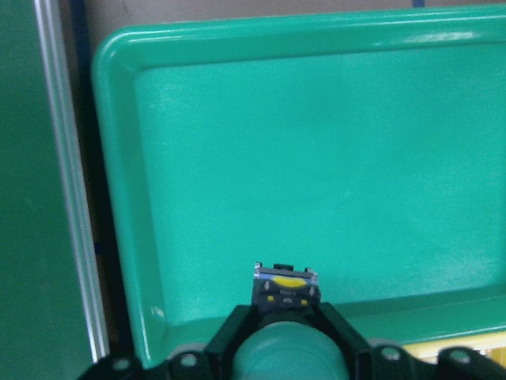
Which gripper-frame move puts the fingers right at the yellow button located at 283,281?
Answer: Right 0.0 inches, then up 0.7 inches, then forward 0.0 inches
